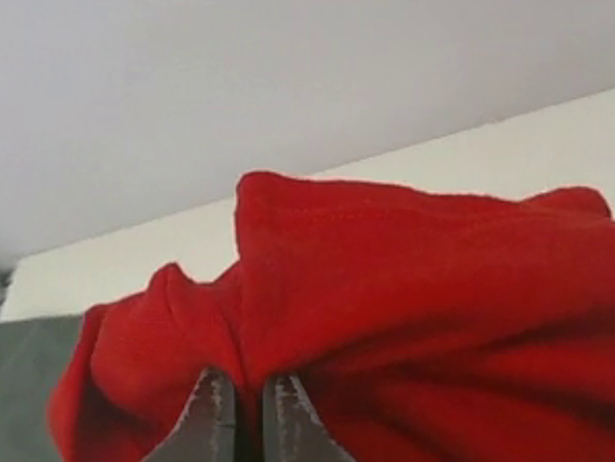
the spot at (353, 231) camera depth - 16 centimeters
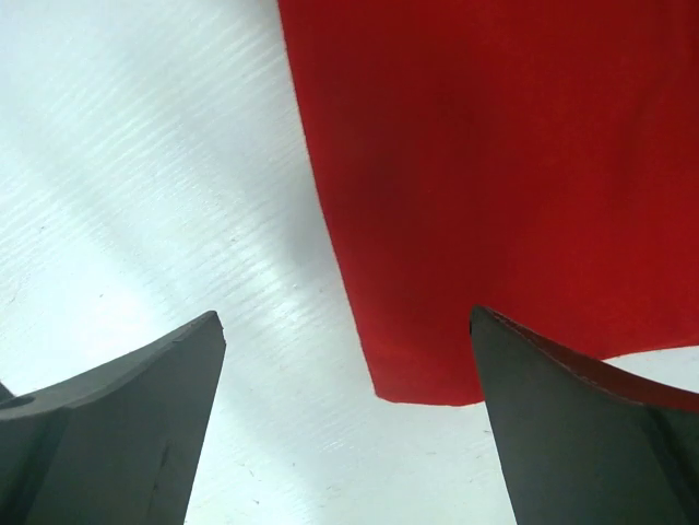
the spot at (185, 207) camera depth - 19 centimeters
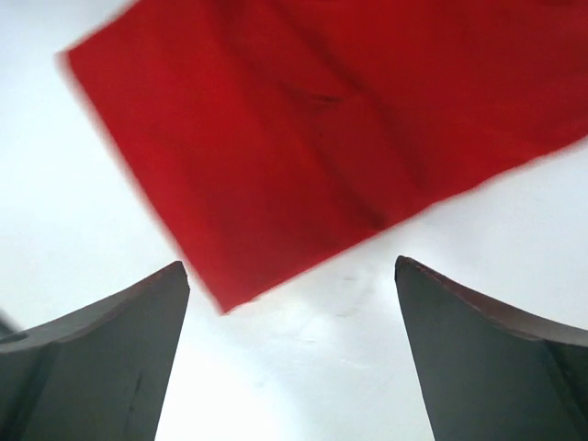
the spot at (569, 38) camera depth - 22 centimeters
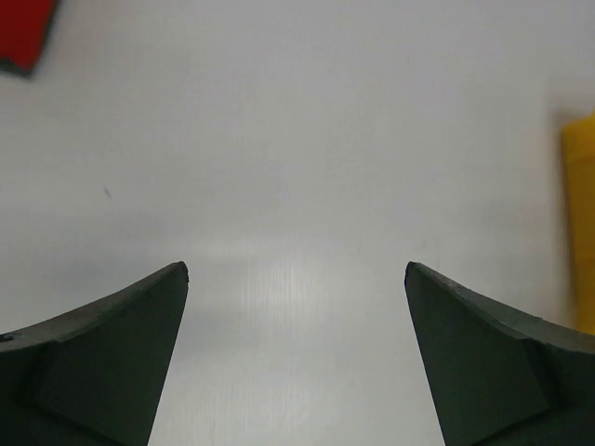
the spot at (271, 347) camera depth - 32 centimeters
